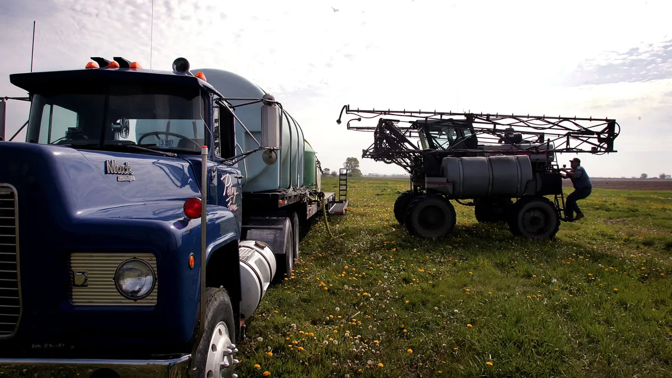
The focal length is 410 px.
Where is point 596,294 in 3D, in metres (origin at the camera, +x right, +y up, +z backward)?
(3.59, -1.46, -5.68)

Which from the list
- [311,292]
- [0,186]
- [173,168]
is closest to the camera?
[0,186]

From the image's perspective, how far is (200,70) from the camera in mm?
6242

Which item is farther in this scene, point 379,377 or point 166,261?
point 379,377

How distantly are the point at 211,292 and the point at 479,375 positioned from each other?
248 centimetres

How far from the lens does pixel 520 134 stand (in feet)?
38.0

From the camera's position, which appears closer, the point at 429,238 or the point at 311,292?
the point at 311,292

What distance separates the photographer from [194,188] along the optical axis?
3252 mm

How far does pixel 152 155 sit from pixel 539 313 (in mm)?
4557

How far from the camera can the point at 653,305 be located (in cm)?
539

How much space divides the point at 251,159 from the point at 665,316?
589 centimetres

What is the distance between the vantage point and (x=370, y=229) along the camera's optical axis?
11.4 m

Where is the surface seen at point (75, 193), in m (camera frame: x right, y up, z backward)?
(-1.40, -0.02, -2.22)

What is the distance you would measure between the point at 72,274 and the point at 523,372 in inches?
144

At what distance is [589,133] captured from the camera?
442 inches

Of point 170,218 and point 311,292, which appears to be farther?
point 311,292

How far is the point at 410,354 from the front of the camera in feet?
13.4

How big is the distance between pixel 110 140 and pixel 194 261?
5.17 feet

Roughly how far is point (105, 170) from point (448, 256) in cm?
682

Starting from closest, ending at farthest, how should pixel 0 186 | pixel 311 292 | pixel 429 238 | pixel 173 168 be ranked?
pixel 0 186 → pixel 173 168 → pixel 311 292 → pixel 429 238

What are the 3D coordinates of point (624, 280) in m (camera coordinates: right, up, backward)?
(4.48, -1.42, -6.42)

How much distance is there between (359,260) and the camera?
764 cm

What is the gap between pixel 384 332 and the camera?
4.58 meters
